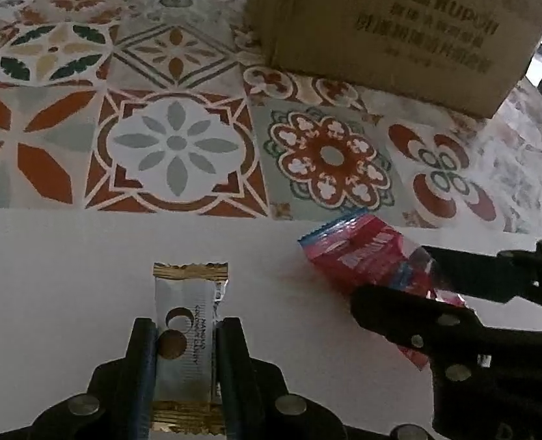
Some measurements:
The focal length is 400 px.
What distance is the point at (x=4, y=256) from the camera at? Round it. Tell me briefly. Roughly 6 inches.
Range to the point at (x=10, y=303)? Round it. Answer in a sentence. I'd say 5 inches.
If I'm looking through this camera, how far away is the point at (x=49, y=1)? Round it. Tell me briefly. Approximately 11 inches.
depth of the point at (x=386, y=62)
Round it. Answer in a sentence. The depth is 11 inches.
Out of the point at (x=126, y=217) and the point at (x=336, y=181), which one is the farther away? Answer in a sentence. That would be the point at (x=336, y=181).
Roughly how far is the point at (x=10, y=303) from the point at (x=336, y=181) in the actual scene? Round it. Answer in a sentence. It's about 7 inches.
